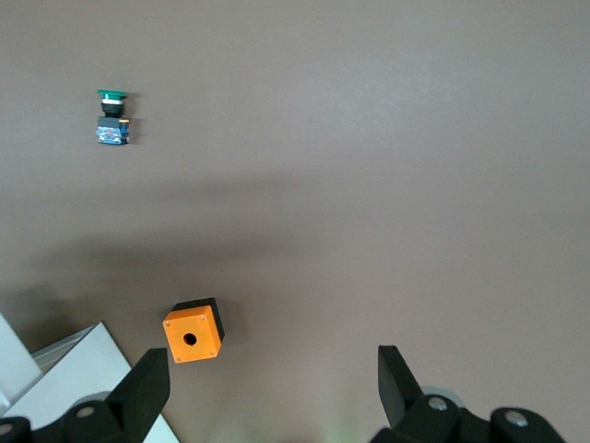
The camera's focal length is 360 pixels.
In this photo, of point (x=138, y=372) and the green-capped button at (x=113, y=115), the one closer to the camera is point (x=138, y=372).
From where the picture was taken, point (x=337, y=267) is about 24 in away.
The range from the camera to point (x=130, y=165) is 23 in.
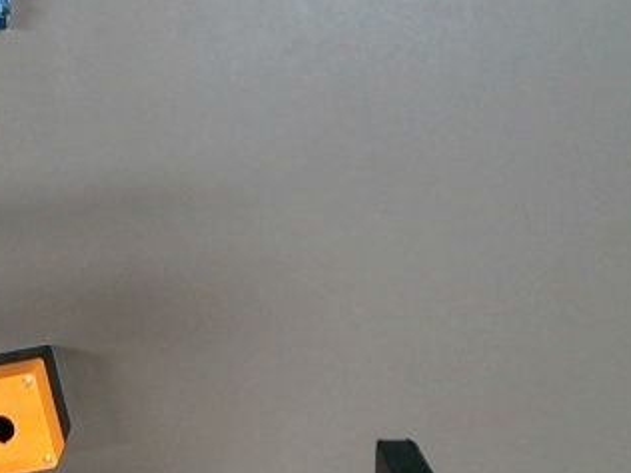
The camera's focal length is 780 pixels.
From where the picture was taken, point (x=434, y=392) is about 27 in away.
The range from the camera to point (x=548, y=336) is 27 in.
